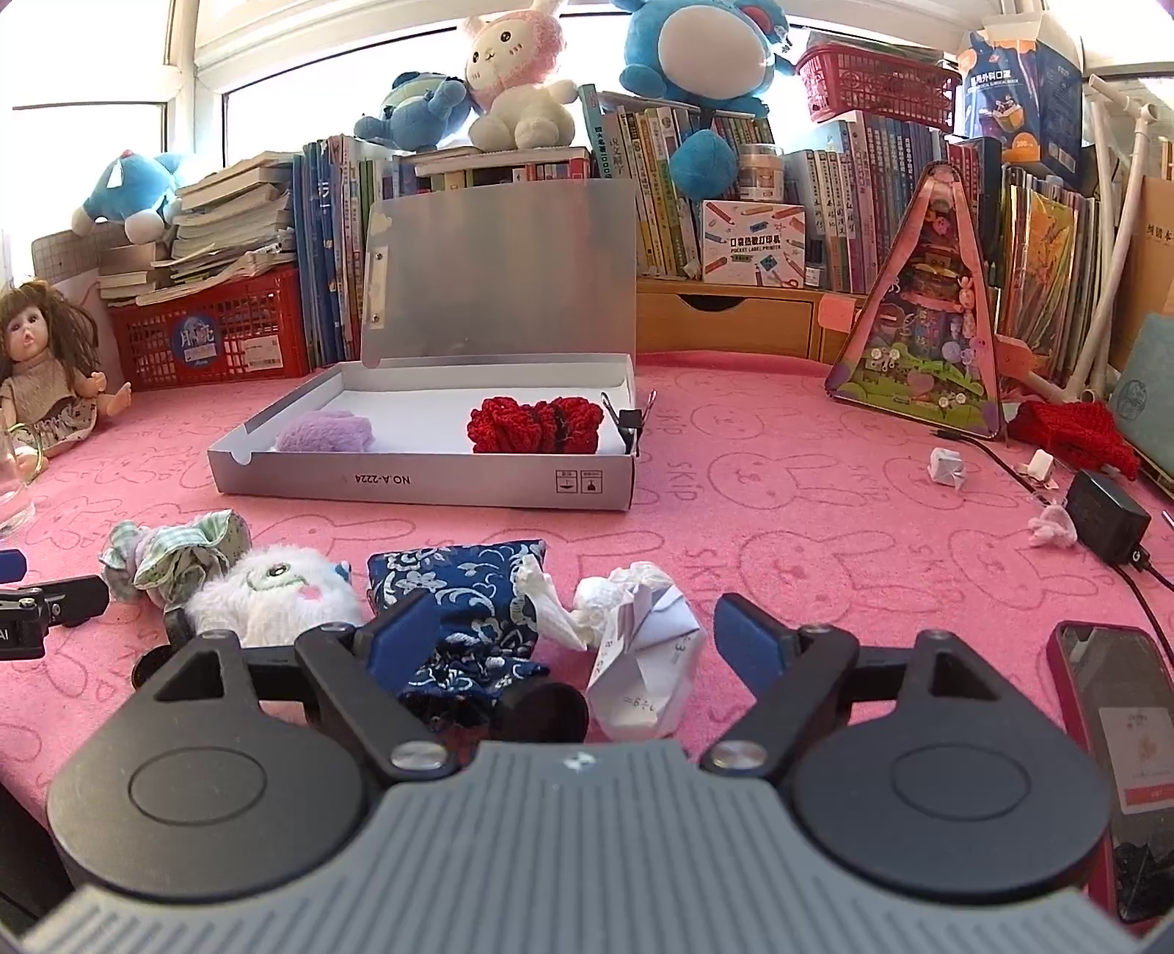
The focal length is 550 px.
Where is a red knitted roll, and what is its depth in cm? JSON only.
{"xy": [564, 425], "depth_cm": 34.3}
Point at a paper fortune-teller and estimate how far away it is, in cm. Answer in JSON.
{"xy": [646, 664], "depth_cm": 15.4}
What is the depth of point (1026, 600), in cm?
21.7
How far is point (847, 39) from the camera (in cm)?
45.6
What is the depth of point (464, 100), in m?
0.590
